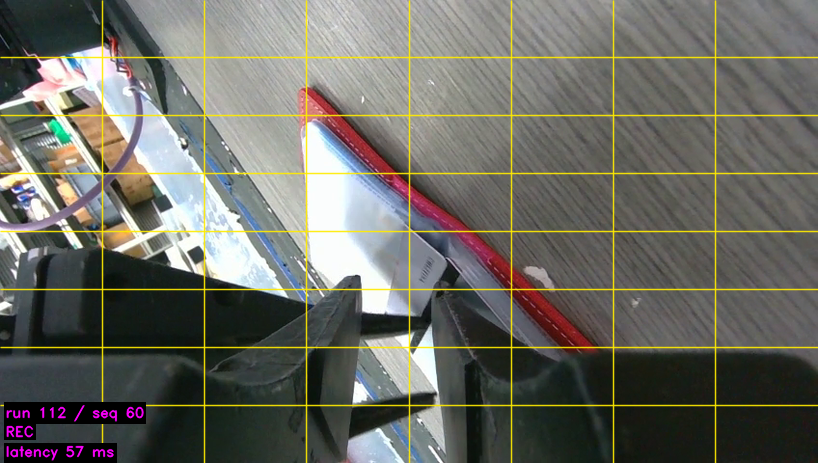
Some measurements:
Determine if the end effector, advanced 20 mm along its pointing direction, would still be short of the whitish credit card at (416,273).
No
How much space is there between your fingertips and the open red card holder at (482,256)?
35 mm
